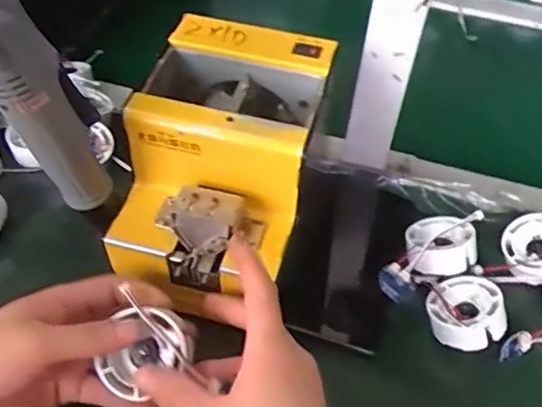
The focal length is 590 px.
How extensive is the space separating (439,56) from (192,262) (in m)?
0.645

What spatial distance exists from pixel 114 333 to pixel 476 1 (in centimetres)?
68.9

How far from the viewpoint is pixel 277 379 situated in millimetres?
310

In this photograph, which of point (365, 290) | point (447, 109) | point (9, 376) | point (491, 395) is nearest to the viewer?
point (9, 376)

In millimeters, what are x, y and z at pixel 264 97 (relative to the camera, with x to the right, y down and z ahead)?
(-5, -84, 468)

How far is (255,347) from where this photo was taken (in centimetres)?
31.7

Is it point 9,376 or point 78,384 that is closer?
point 9,376

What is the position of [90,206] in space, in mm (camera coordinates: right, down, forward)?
(-122, 2, 400)

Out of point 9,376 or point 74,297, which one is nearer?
point 9,376

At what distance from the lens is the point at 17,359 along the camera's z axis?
320 mm

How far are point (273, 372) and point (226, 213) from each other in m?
0.121

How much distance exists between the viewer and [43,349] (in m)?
0.325

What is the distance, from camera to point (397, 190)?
52.6cm

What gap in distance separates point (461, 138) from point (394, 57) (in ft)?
1.721

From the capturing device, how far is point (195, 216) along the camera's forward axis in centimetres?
39.3

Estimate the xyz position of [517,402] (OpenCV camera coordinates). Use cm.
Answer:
(19.3, 15.6, 45.9)

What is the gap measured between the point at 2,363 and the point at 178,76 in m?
0.246

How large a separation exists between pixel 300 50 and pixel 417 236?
0.584 feet

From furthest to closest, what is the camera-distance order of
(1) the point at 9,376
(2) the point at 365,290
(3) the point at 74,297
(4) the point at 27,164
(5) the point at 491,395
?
(2) the point at 365,290 > (4) the point at 27,164 > (5) the point at 491,395 > (3) the point at 74,297 > (1) the point at 9,376

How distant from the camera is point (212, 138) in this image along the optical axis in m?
0.386

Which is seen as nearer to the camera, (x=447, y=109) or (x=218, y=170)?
(x=218, y=170)

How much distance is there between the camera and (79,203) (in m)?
0.396

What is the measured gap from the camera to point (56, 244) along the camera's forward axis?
50.0 cm
